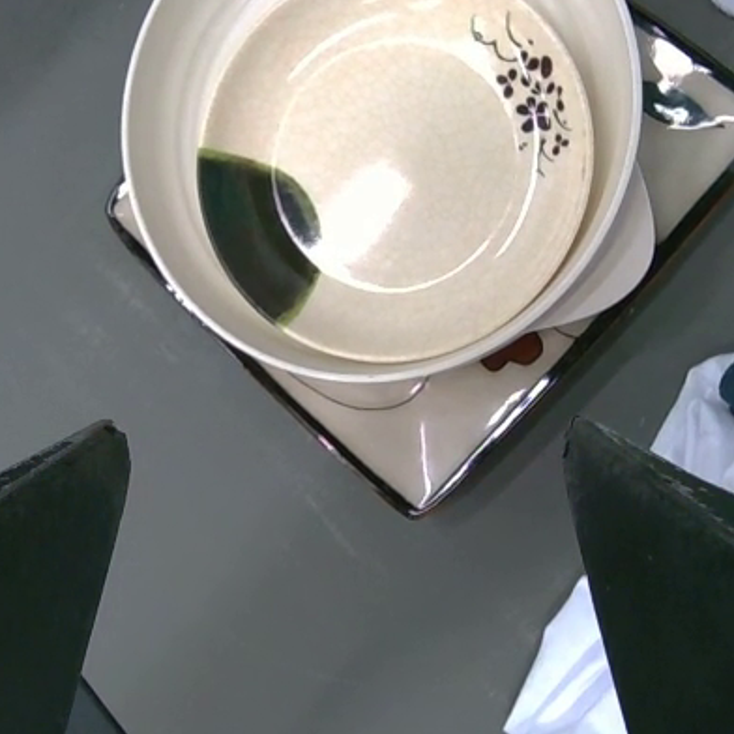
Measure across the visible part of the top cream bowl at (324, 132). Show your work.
Actual size ≈ 19.6 cm
Endpoints: (122, 132), (637, 132)
Size in the image = 637 − 122 = 515 px
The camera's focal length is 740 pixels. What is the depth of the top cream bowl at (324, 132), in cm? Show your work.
Distance = focal length × actual size ÷ size in the image = 740 × 19.6 ÷ 515 = 28.2 cm
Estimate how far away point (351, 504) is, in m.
0.322
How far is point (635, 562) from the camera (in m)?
0.113
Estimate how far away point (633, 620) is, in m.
0.114
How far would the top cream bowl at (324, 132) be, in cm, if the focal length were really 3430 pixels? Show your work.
Distance = focal length × actual size ÷ size in the image = 3430 × 19.6 ÷ 515 = 130.5 cm
